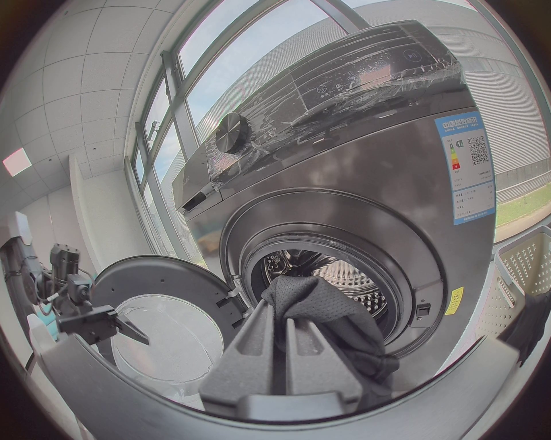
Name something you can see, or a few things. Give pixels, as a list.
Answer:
- cloth [322,309]

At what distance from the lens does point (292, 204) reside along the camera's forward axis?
199 millimetres

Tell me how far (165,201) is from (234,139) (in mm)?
2642

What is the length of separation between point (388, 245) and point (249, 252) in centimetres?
23.3

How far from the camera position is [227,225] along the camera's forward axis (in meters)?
0.285

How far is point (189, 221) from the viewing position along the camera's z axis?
0.371 meters

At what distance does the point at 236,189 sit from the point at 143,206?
3688mm

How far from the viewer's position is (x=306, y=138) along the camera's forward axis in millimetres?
150

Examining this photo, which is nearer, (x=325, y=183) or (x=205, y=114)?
(x=325, y=183)

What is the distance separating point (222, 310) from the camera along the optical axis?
32.4 cm

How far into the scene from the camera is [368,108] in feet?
0.353

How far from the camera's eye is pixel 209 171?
247 mm

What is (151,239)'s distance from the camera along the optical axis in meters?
2.633

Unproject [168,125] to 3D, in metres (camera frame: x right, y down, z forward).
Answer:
(-1.315, -1.167, 1.407)

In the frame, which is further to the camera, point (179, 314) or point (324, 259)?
point (324, 259)

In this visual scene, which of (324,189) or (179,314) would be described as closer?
(324,189)

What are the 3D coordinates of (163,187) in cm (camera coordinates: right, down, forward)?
(-177.8, -51.6, 200.5)

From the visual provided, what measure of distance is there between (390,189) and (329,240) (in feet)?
0.322
